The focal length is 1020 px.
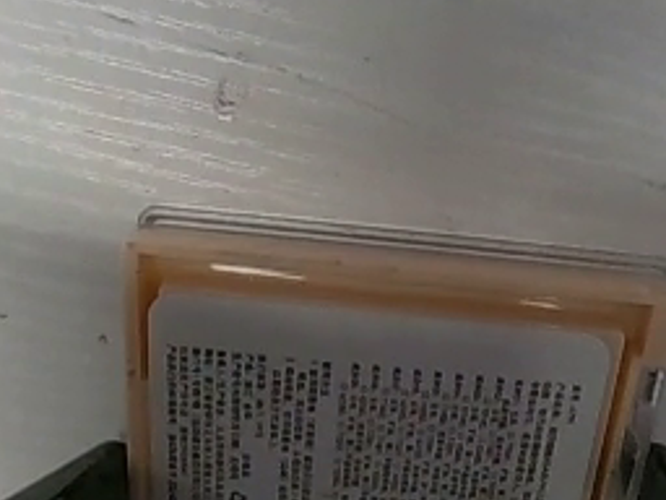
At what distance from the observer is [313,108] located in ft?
0.419

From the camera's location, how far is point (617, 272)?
0.131 meters

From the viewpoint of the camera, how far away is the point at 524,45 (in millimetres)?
122

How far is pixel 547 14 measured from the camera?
0.121m

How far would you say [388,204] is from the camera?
0.431 feet

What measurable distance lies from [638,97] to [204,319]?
0.060m

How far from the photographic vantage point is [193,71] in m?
0.128

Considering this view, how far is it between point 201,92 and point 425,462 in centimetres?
5.6

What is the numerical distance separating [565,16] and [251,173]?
0.141ft

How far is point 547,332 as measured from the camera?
127 millimetres

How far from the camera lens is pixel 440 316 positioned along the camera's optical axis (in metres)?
0.127

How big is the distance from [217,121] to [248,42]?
1.0cm

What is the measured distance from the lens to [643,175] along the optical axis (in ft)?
0.416

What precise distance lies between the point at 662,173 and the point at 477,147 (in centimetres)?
2.4

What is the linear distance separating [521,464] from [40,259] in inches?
2.74

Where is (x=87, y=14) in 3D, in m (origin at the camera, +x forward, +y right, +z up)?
(0.126, -0.029, 0.027)

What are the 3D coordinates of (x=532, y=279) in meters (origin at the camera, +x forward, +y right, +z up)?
(0.128, 0.025, -0.004)

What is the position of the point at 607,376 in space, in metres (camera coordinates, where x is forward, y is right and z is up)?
(0.129, 0.036, -0.016)
